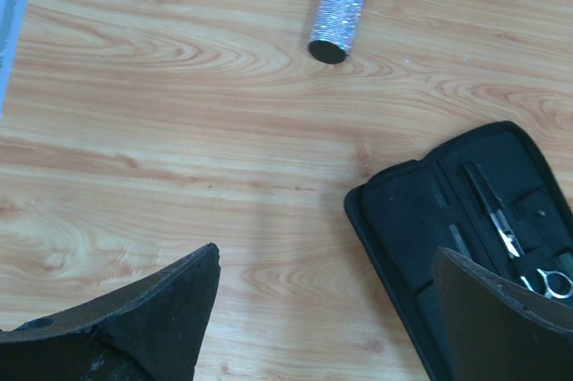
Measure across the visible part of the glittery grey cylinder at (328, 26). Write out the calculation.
True span ~ 3.8 cm
Edge pixels: (314, 23), (354, 34)
Apparent span = sqrt((354 - 314)**2 + (34 - 23)**2) = 41 px
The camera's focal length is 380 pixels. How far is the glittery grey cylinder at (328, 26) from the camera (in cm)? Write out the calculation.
Depth = focal length * true span / apparent span = 380 * 3.8 / 41 = 35.2 cm
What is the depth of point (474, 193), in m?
0.36
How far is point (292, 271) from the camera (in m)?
0.33
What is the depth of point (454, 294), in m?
0.12
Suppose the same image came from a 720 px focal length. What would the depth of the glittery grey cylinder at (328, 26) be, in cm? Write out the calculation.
Depth = focal length * true span / apparent span = 720 * 3.8 / 41 = 66.7 cm
